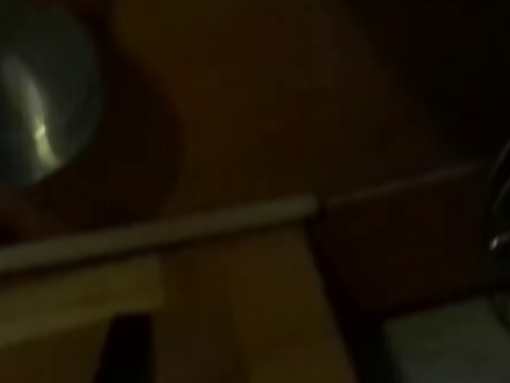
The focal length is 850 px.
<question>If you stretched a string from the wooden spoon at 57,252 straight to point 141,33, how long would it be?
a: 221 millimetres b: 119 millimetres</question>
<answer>b</answer>
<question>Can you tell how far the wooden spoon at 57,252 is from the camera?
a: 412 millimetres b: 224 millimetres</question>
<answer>a</answer>
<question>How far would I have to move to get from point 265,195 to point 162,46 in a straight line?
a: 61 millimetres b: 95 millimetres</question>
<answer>b</answer>
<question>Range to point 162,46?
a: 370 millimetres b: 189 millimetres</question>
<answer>a</answer>
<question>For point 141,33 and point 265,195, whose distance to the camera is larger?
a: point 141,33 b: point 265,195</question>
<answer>b</answer>
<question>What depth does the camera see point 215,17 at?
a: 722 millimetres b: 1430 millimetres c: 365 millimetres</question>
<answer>c</answer>
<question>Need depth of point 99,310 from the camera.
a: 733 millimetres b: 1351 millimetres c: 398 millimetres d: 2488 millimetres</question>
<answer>c</answer>
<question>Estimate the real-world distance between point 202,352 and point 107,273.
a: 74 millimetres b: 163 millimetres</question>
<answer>a</answer>
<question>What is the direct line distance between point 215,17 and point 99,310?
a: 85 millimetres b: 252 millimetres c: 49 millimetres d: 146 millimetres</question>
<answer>d</answer>
